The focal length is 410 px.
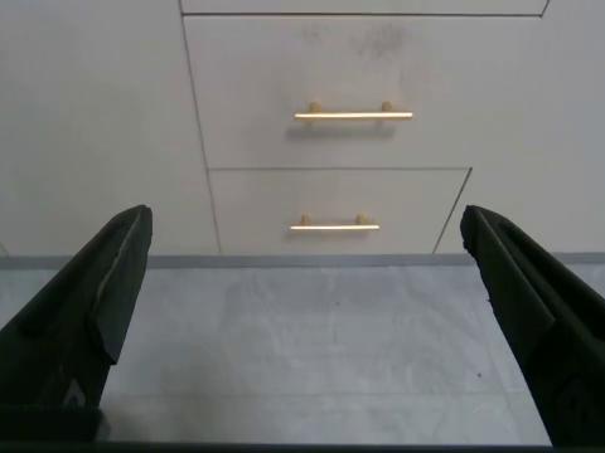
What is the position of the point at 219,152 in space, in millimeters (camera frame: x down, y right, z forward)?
(-113, -127, 624)

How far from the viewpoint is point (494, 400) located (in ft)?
2.516

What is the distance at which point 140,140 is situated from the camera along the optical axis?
0.592 m

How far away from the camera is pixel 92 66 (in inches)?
19.67

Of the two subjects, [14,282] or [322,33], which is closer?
[322,33]

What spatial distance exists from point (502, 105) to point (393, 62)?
0.186 meters

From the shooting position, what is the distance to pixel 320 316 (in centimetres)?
80.3

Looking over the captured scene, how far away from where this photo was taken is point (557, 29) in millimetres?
526

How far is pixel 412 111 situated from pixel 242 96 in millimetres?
243

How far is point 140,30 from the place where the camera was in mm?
474

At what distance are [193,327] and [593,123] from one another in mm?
741

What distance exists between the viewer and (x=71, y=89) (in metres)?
0.520

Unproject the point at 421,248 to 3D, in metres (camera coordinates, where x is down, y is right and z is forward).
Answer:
(0.045, 0.243, 0.864)

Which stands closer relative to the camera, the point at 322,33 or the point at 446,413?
the point at 322,33

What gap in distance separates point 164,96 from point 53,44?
0.138 m

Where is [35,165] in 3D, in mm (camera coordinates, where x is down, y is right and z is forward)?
(-94, -409, 607)

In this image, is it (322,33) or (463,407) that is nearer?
(322,33)

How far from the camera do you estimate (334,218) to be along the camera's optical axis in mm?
762

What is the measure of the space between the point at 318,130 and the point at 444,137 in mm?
195

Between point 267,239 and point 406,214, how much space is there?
0.263 m

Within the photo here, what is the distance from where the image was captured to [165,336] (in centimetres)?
74.7
